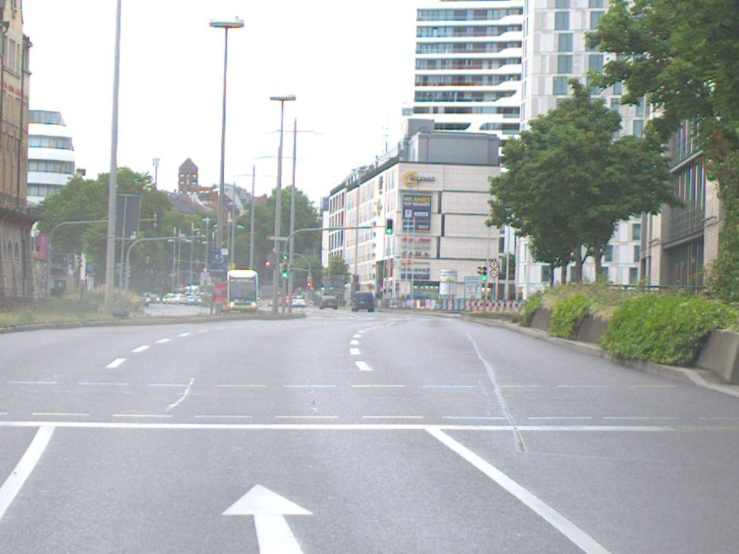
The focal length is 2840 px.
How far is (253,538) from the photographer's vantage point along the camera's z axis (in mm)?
14209

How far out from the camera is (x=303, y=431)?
72.0ft

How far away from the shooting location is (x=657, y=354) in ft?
112

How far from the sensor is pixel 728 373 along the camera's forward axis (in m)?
29.8

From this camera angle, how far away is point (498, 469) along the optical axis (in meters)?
18.2

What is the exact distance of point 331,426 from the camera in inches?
879

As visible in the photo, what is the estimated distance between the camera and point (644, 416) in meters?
23.9

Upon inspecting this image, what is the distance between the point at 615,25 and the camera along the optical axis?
58.3 m

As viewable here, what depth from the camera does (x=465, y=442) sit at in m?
20.5
